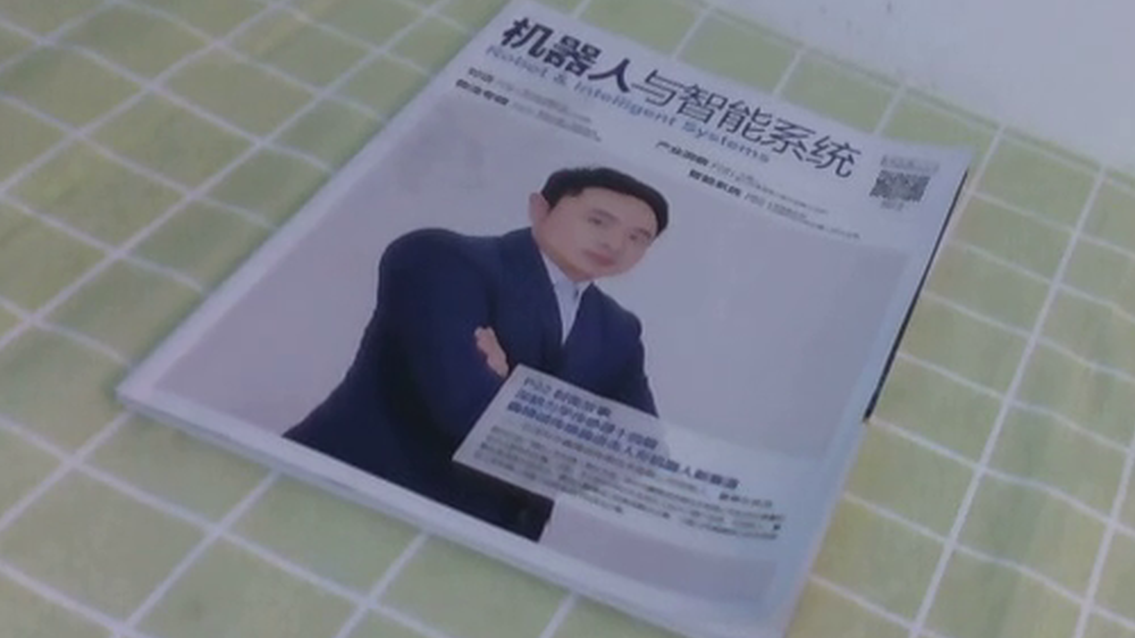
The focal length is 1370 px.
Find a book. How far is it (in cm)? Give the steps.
Location: (579, 328)
Endpoints: (319, 192), (869, 411)
Size in pixels = √((869 - 319)² + (411 - 192)²) = 592 px
True size ≈ 21.1 cm
Distance from the camera = focal length · true size / size in pixels = 1370 · 21.1 / 592 = 48.8 cm
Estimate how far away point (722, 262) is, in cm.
52.1
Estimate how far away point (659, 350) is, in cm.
48.3
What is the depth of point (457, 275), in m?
0.484
